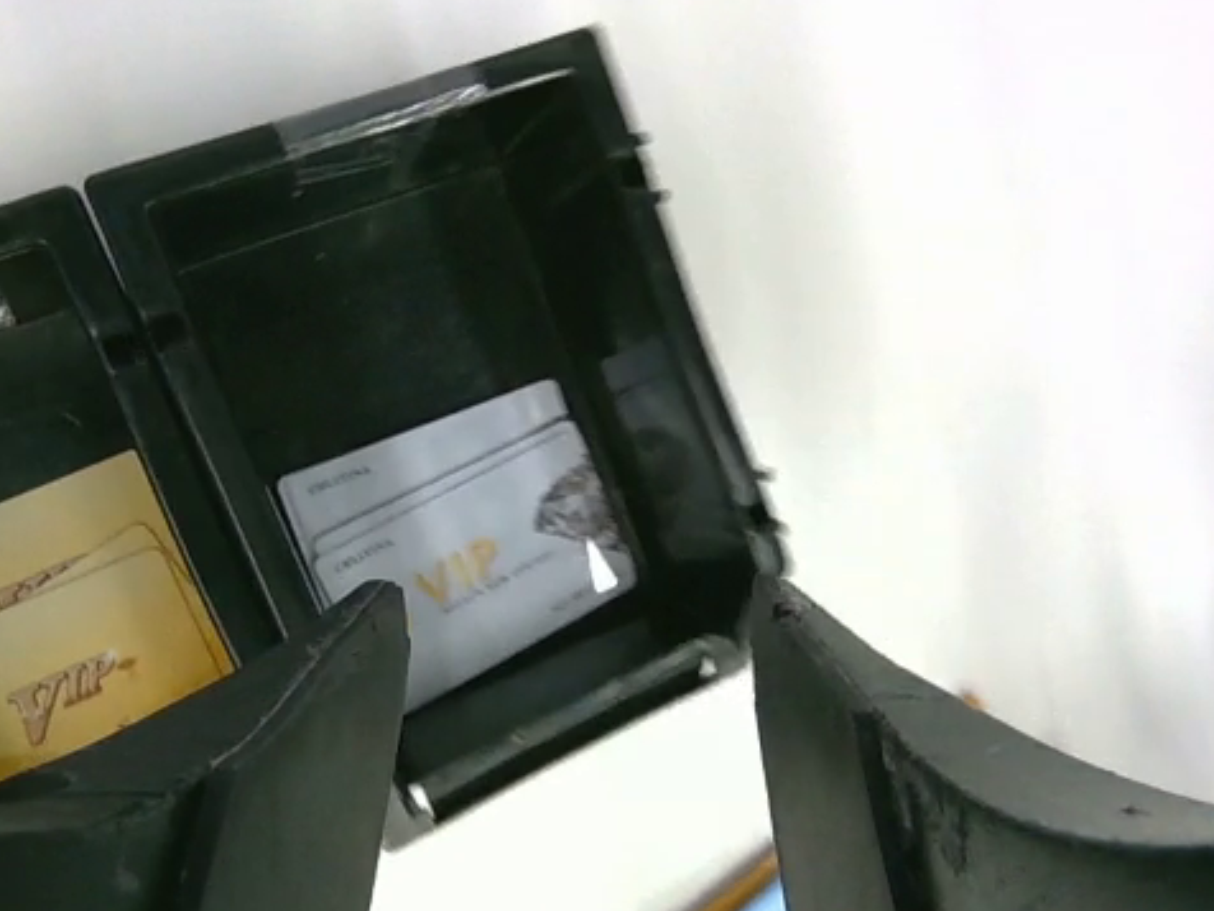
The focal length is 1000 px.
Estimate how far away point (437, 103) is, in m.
0.221
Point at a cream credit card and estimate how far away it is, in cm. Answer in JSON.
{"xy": [36, 680], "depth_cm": 26.8}
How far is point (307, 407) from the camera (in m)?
0.288
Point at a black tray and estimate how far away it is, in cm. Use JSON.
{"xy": [348, 271], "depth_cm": 29.1}
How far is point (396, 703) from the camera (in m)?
0.140
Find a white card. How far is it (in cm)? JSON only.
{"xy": [513, 552], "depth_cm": 30.4}
